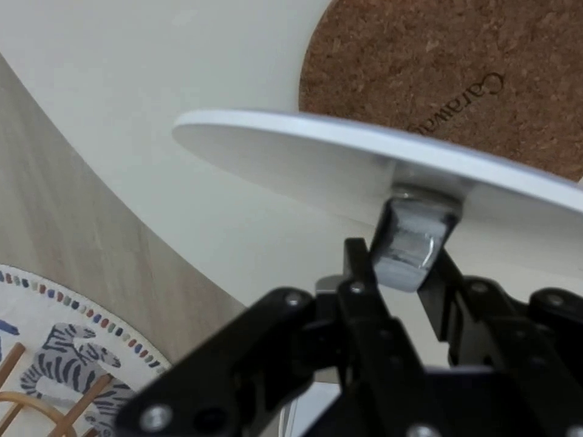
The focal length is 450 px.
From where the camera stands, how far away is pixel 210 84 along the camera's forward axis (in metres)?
0.286

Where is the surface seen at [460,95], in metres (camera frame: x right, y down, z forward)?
(0.098, -0.072, 0.256)

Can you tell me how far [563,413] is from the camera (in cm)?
7.2

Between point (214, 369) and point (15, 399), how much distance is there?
171.7 centimetres

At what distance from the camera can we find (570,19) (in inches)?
9.11

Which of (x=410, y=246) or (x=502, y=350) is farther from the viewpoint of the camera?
(x=410, y=246)

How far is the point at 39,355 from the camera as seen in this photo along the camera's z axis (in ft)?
5.273

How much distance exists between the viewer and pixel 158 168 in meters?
0.322

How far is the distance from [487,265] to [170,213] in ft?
0.768

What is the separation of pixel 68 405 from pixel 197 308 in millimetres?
756

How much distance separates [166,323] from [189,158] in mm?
1257

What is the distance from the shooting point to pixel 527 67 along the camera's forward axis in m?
0.245

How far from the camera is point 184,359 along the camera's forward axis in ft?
0.320

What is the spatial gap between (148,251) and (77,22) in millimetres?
1120

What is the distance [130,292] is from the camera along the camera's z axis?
4.694 feet

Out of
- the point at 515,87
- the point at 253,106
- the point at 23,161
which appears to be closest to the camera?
the point at 515,87

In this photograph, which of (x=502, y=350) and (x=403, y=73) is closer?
(x=502, y=350)

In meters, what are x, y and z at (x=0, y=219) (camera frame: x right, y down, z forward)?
(-0.873, 0.003, 1.380)

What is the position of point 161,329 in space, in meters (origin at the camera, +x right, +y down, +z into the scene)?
(-0.424, 0.366, 1.482)

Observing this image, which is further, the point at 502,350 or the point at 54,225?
the point at 54,225

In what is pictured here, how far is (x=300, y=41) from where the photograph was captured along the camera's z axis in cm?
26.3

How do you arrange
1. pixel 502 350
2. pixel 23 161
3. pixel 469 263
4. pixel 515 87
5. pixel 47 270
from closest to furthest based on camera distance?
pixel 502 350 → pixel 515 87 → pixel 469 263 → pixel 23 161 → pixel 47 270

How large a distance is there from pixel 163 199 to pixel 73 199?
3.632 feet
